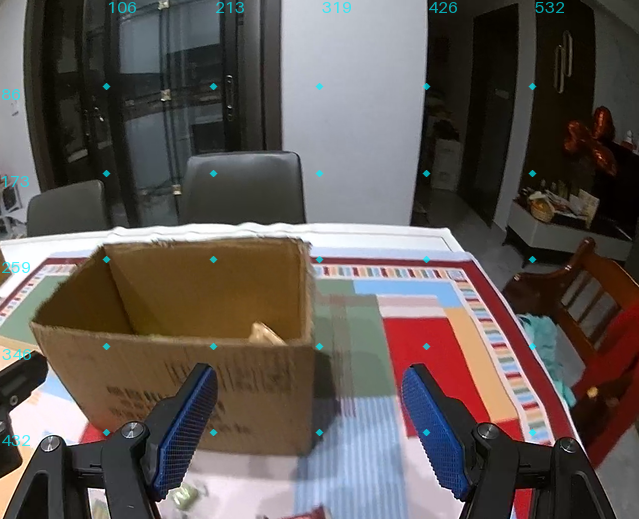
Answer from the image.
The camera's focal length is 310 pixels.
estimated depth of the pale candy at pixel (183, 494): 0.20 m
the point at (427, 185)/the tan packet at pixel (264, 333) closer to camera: The tan packet at pixel (264, 333)
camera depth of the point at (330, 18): 0.99 m
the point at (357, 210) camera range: 1.44 m
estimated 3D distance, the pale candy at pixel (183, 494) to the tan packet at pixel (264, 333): 0.19 m
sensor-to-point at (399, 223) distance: 1.47 m
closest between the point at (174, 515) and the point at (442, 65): The point at (174, 515)
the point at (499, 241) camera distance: 2.32 m
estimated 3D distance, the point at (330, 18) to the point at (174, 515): 1.46 m
